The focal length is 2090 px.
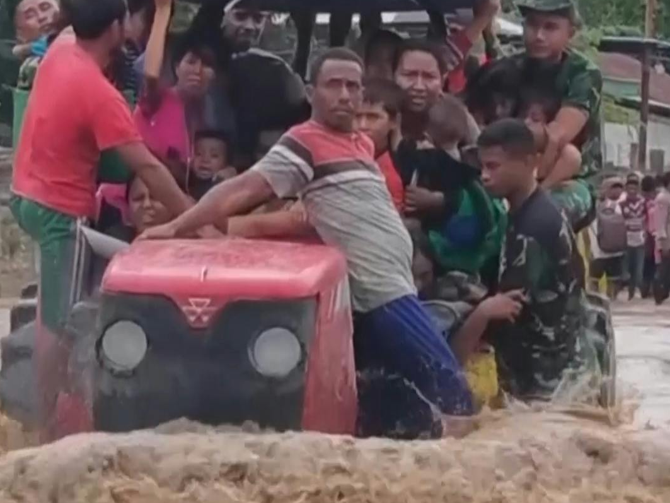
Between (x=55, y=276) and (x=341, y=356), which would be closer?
(x=341, y=356)

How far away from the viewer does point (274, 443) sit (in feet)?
18.2

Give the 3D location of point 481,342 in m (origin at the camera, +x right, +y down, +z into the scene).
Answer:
(0.54, 0.33, 7.61)

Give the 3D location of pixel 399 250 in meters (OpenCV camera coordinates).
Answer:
(0.21, 0.00, 6.62)

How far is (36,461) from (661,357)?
411 inches

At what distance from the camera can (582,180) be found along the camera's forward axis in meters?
8.79

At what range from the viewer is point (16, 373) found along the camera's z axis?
297 inches

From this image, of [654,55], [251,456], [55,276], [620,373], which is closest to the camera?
[251,456]

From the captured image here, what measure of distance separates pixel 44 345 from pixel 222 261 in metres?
1.40

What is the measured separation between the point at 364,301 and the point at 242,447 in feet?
3.57

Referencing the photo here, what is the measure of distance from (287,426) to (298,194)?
915 millimetres

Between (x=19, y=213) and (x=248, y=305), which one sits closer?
(x=248, y=305)

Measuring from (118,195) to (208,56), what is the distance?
888mm

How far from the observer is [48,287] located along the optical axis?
7.31m

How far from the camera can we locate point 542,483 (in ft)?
19.3

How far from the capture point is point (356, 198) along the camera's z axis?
6.49 meters

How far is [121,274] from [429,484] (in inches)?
42.8

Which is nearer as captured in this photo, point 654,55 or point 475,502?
point 475,502

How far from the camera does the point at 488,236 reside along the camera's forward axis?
306 inches

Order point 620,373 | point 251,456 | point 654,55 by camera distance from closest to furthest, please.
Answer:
point 251,456 < point 620,373 < point 654,55

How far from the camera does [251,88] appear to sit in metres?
8.12

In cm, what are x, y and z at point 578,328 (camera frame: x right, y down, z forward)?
(93, 29, 796)

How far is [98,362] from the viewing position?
5.98 meters
